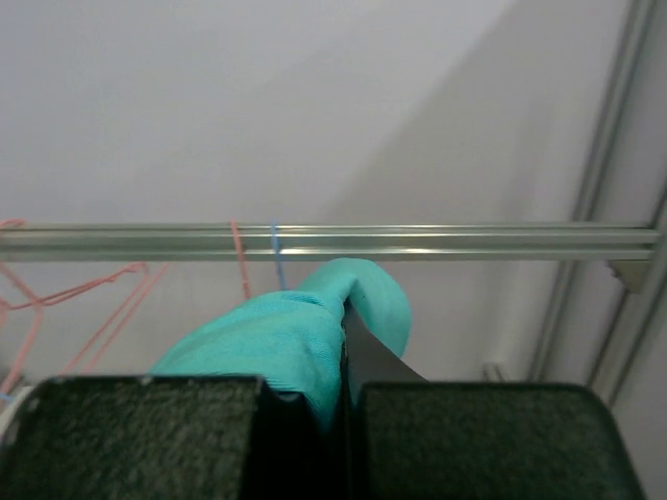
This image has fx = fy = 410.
Operator: For this image, determine the depth of the surface at 104,124. (Unit: cm)
Robot: ~63.6 cm.
Operator: For this image, determine the depth of the surface at 599,344. (Unit: cm)
Robot: ~47.7 cm.
Operator: For this image, determine the depth of the surface at 649,316. (Unit: cm)
Robot: ~41.5 cm.
Operator: For this image, determine the depth of the surface at 397,151. (Unit: cm)
Robot: ~65.8 cm.
Operator: For this image, determine the depth of the surface at 447,145. (Unit: cm)
Robot: ~65.2 cm.
